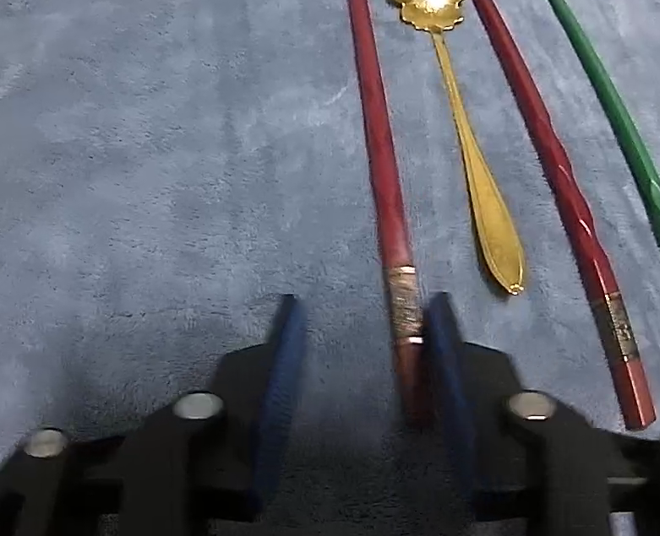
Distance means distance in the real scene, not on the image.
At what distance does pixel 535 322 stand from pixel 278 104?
9.6cm

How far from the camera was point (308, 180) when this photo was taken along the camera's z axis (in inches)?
5.53

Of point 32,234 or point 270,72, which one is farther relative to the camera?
point 270,72

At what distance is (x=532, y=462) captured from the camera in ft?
0.238

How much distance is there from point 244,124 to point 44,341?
8.3cm

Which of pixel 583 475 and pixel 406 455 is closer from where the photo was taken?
pixel 583 475

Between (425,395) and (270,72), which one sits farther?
(270,72)

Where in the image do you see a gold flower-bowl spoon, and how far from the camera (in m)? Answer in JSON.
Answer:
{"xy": [462, 131], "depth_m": 0.149}

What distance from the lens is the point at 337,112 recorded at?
5.84 inches

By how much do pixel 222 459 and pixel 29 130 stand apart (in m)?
0.120

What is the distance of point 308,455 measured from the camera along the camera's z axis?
0.388ft

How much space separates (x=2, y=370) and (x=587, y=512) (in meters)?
0.132

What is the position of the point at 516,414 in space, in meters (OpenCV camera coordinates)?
(0.030, 0.025, 0.080)

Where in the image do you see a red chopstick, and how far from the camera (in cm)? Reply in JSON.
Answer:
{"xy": [374, 114], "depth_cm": 14.8}

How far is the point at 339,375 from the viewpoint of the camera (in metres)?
0.125

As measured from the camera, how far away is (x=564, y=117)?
0.156m

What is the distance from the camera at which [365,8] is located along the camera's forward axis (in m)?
0.162

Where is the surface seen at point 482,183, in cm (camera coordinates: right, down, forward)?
(4.4, -2.4, 14.4)

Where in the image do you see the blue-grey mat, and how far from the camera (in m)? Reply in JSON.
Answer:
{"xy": [24, 131], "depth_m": 0.136}

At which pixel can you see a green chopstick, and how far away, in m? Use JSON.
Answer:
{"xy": [631, 137], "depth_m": 0.155}

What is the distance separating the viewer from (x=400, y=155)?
146 millimetres
